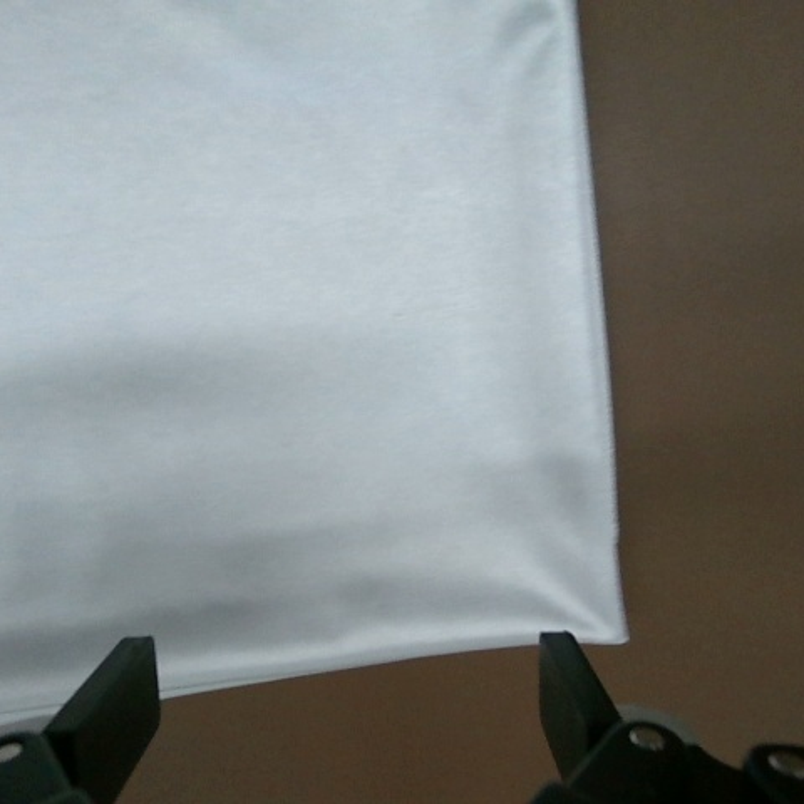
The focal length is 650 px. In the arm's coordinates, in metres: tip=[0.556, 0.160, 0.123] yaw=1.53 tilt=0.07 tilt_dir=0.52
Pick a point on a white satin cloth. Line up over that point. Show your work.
White satin cloth: pixel (230, 364)
Spot straight below the gripper: (353, 494)
Gap right in the image: about -0.050 m
Gap up in the image: about 0.057 m
Image right, in the arm's axes = (cos(yaw), sin(yaw)) = (cos(1.53), sin(1.53)) = (0.041, 0.999)
Image up, in the arm's axes = (-sin(yaw), cos(yaw)) = (-0.999, 0.041)
Move = gap right * image right + gap up * image up = -0.050 * (0.041, 0.999) + 0.057 * (-0.999, 0.041) = (-0.059, -0.048) m
New position = tip + move = (0.556, 0.160) + (-0.059, -0.048) = (0.497, 0.112) m
Length of the move = sqrt((-0.059)^2 + (-0.048)^2) = 0.076 m
Lined up already (within 0.02 m)? 0.076 >= 0.02, so no
